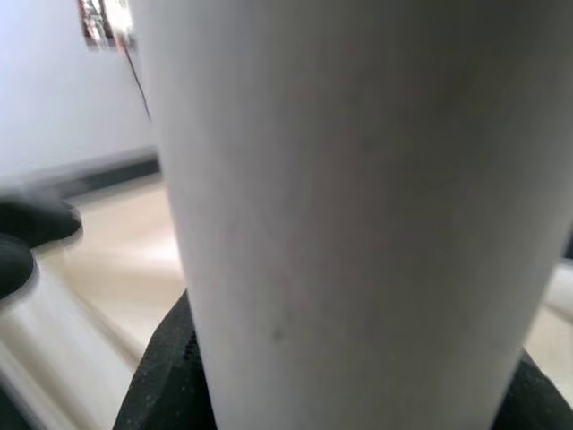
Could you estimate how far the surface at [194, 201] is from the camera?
The depth is 6.6 cm.
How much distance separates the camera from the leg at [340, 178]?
Roughly 6.0 cm.
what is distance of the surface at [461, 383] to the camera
Looks like 6.4 cm.
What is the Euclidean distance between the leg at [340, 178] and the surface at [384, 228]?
Around 1.1 cm, point to point.
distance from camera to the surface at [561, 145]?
Maybe 6.1 cm.
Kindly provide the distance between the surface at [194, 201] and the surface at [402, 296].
roughly 4.0 cm
